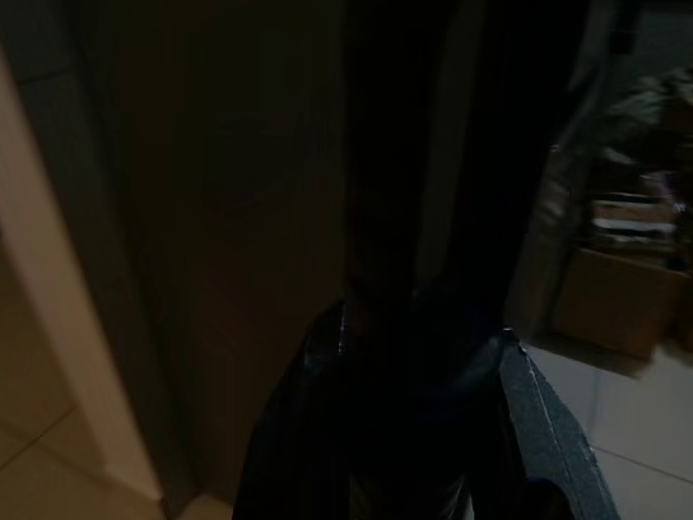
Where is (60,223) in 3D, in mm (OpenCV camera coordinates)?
(-332, -43, 600)

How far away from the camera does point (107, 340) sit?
2.418 feet

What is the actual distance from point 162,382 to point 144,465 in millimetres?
150

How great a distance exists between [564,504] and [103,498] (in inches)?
43.48

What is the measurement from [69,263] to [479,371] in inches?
26.80

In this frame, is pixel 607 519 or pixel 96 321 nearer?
pixel 607 519

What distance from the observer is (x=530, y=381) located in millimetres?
71

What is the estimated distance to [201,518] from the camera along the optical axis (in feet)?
3.070

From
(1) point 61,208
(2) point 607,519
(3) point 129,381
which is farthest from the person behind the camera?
(3) point 129,381

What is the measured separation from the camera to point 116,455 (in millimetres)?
868

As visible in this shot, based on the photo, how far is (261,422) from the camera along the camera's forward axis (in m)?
0.077

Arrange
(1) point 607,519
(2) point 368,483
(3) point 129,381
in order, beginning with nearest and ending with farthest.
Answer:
(1) point 607,519 < (2) point 368,483 < (3) point 129,381

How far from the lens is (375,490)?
3.23 inches

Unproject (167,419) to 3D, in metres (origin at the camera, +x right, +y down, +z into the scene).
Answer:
(-0.290, 0.259, 0.838)

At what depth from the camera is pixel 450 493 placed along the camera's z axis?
84 millimetres

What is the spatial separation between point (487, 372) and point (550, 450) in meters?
0.012

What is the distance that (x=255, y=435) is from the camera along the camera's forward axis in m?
0.077

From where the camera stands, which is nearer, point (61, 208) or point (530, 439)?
point (530, 439)

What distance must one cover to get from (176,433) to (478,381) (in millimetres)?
888

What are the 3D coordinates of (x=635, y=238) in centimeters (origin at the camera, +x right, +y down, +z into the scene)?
(65.8, -4.8, 113.0)

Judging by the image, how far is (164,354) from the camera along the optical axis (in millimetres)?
797

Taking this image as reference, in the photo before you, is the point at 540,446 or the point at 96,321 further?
the point at 96,321

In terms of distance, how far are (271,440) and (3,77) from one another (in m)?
0.566
